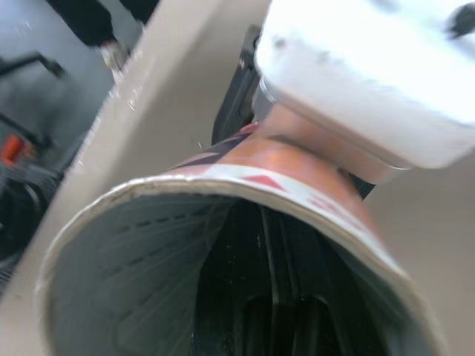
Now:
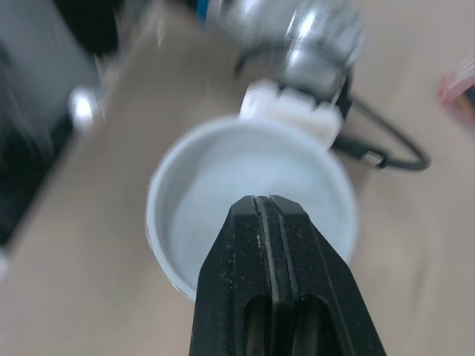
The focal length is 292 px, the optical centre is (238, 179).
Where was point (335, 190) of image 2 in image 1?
moved
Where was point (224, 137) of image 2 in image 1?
moved
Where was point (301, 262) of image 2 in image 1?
on the gripper
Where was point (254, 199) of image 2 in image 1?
moved
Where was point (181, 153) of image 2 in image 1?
moved
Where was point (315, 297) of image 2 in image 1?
on the gripper
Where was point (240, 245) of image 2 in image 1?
on the gripper
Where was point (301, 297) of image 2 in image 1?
on the gripper
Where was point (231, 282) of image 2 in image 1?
on the gripper
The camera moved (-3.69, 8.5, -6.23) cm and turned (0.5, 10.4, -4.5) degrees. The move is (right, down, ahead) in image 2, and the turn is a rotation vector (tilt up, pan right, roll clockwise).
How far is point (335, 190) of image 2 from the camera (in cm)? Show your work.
Same point in image 1: it moved, so can't triangulate
Depth: about 10.4 cm
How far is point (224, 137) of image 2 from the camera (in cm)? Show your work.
Same point in image 1: it moved, so can't triangulate
Depth: about 10.8 cm
